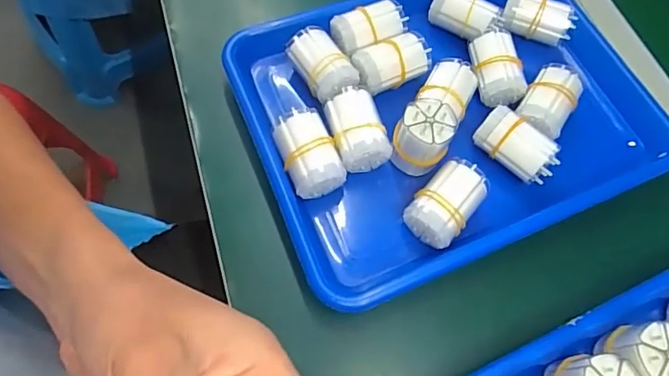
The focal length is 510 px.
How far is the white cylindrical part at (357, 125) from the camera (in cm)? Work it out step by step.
Opposite edges: (343, 89), (376, 169)
Real size ≈ 6.7 cm
Size in the image = √((376 - 343)² + (169 - 89)²) = 87 px
Depth = focal length · real size / size in the image = 510 · 6.7 / 87 = 39.3 cm
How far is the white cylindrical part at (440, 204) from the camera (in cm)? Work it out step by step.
Opposite edges: (473, 164), (419, 240)
Real size ≈ 6.9 cm
Size in the image = √((473 - 419)² + (240 - 164)²) = 93 px
Depth = focal length · real size / size in the image = 510 · 6.9 / 93 = 37.8 cm
